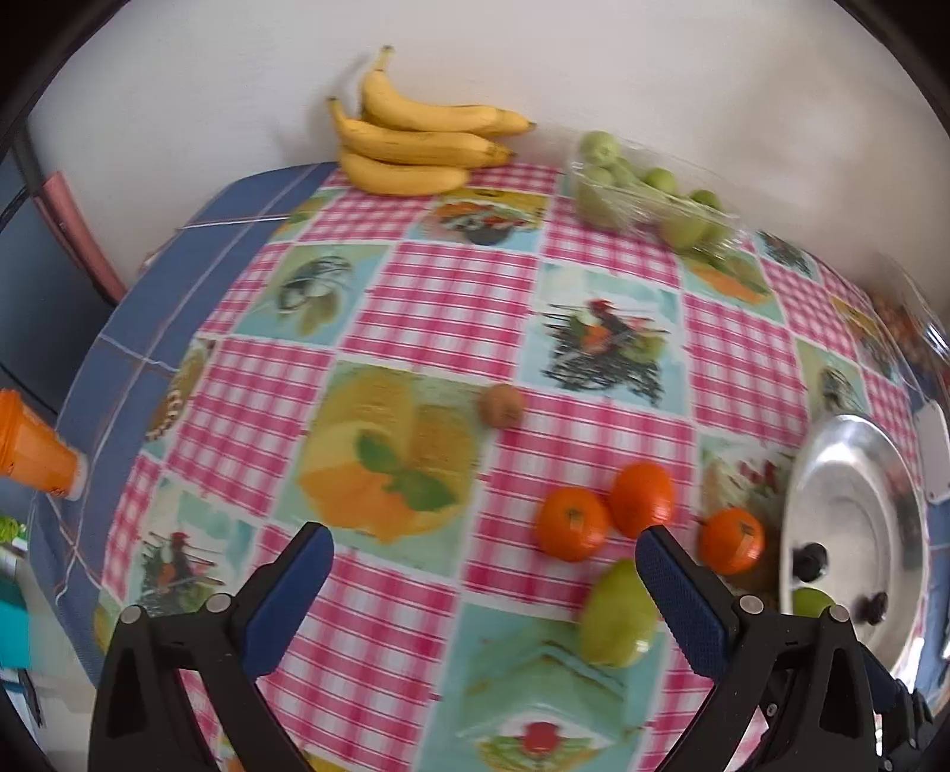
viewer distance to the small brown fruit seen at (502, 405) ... 0.19 meters.
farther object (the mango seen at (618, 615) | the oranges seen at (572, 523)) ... The oranges.
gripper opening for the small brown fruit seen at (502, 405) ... 0.03 meters.
